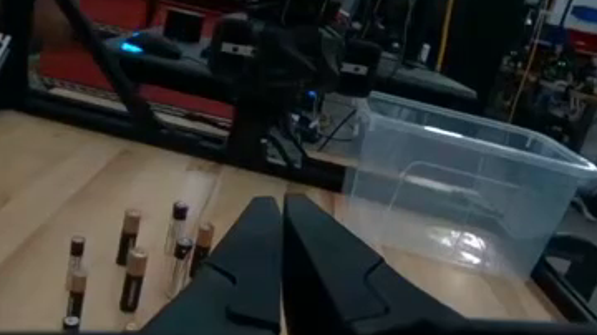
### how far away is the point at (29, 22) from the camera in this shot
668 mm

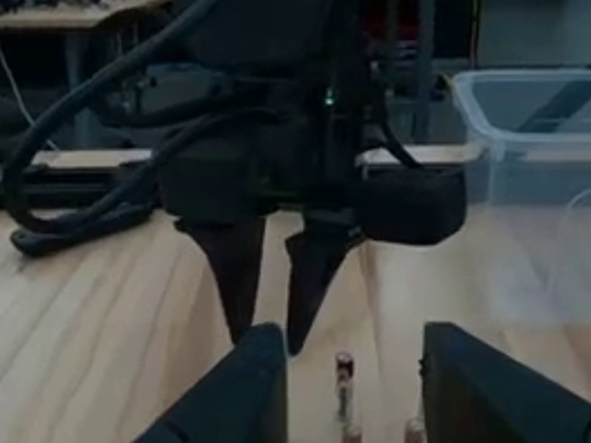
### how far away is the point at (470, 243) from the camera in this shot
659 mm

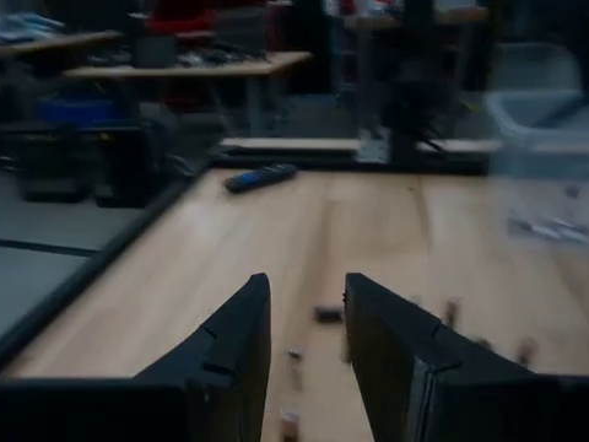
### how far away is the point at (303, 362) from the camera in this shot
354 mm

